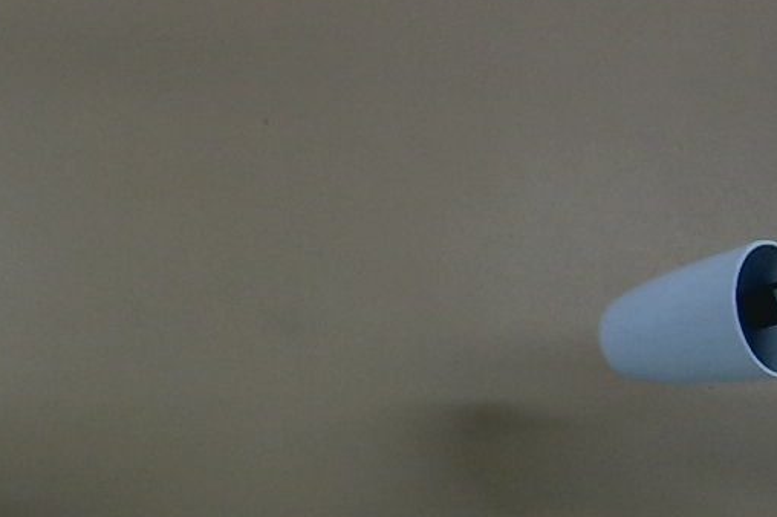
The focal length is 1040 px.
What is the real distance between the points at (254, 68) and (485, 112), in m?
0.20
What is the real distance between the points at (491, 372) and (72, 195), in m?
0.38
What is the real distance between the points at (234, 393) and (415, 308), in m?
0.17
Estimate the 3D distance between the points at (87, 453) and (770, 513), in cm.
55.5
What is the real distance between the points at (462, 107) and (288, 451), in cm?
32.4
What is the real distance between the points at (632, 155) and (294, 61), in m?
0.29
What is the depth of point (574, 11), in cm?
88.3
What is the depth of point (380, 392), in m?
0.85
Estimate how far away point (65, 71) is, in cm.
87.7
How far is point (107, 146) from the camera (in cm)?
87.6
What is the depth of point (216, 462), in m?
0.85
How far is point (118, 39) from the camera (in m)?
0.88
